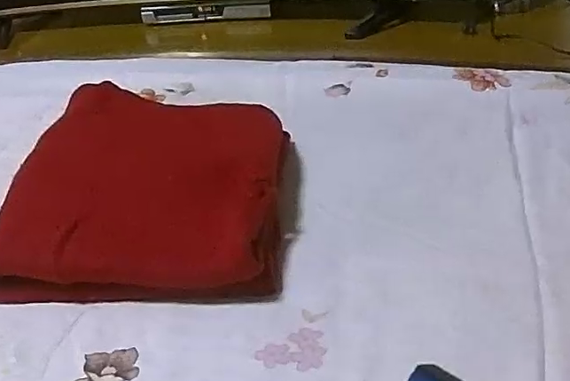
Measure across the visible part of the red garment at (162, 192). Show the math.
Real size: about 22.0 cm
Edge pixels: (8, 192), (278, 192)
Size in pixels = 278 - 8 = 270 px
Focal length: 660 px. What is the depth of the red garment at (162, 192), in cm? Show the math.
Depth = focal length * real size / size in pixels = 660 * 22.0 / 270 = 53.8 cm
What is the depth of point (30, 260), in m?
0.467
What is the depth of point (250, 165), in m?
0.535
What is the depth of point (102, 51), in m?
1.226
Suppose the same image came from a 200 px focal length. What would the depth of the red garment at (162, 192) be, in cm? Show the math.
Depth = focal length * real size / size in pixels = 200 * 22.0 / 270 = 16.3 cm
